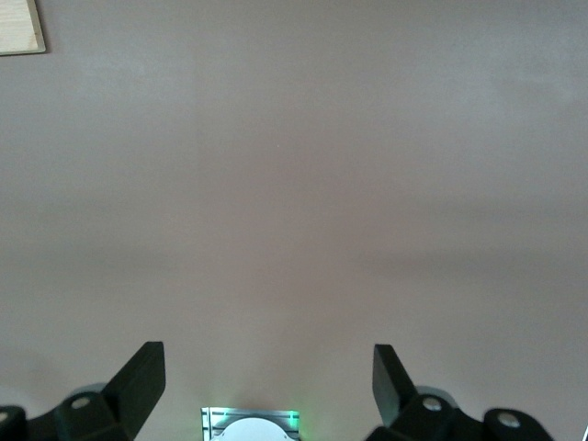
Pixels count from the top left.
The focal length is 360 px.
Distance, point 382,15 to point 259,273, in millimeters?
446 millimeters
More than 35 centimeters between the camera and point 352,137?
Yes
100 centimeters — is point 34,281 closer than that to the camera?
Yes
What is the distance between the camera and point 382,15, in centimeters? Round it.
51 centimeters
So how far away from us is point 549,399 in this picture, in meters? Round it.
0.68 meters
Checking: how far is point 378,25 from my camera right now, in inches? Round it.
20 inches
